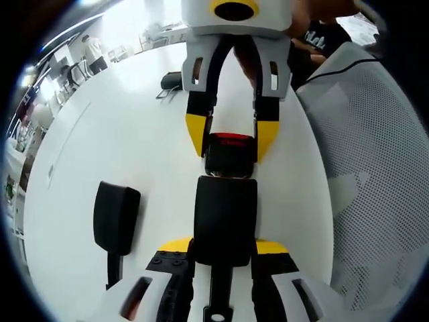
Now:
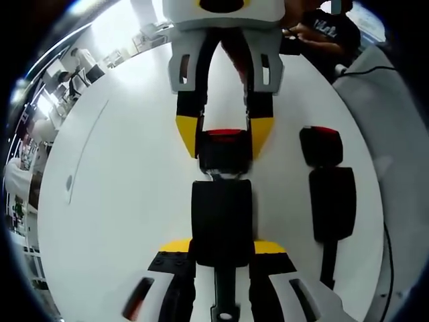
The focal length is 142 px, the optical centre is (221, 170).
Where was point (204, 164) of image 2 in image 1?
moved
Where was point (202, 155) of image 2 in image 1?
moved
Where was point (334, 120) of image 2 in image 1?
hidden
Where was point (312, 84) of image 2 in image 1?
hidden
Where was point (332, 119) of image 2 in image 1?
hidden
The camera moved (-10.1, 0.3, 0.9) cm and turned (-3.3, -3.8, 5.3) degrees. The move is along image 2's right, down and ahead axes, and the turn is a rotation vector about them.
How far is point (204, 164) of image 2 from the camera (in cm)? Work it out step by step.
Match in image 1: it moved, so can't triangulate
Depth ≈ 13.2 cm
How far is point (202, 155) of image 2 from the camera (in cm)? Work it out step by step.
Match in image 1: it moved, so can't triangulate
Depth ≈ 13.3 cm
